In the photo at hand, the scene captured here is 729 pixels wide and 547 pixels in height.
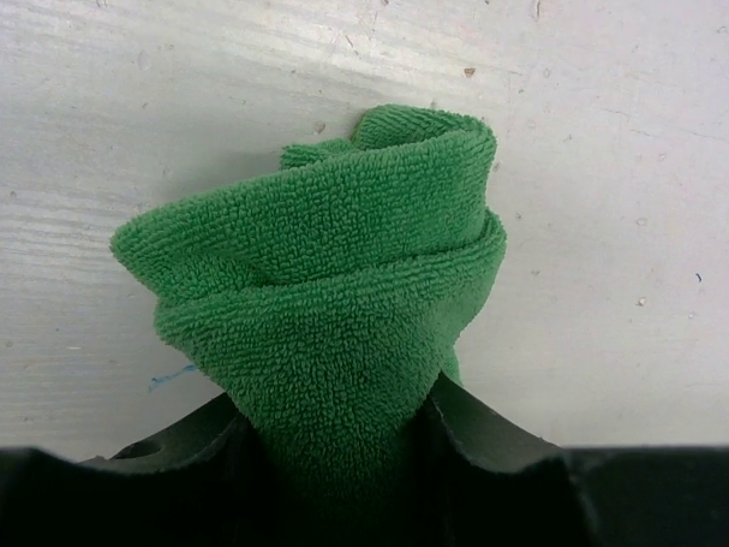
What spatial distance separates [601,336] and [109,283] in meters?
0.181

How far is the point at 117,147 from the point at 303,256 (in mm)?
70

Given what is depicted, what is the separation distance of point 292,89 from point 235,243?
62 mm

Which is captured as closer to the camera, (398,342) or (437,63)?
(398,342)

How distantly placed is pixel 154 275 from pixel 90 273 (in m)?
0.054

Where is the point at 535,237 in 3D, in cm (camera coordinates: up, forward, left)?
(1.3, 16.7, -6.2)

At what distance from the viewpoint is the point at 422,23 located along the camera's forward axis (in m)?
0.135

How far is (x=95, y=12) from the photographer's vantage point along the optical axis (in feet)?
0.375

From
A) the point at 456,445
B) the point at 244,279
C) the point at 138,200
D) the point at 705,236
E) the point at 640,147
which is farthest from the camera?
the point at 705,236

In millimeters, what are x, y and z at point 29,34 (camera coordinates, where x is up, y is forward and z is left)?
(57, 112, 79)

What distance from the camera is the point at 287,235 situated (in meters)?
0.089

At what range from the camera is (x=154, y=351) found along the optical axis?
143mm

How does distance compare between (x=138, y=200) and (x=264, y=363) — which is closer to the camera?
(x=264, y=363)

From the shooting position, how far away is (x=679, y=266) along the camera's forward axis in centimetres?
19.2

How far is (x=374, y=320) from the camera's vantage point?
0.307 ft

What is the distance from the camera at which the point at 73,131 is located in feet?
0.395

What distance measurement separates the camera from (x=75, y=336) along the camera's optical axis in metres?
0.136

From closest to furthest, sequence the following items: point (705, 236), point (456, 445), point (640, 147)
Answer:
point (456, 445) → point (640, 147) → point (705, 236)

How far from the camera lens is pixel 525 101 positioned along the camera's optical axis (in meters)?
0.151

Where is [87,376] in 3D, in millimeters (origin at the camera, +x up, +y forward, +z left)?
(-31, 140, 82)

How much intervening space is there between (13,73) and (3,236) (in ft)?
0.133

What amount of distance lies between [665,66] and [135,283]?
191 millimetres

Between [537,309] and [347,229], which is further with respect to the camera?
[537,309]
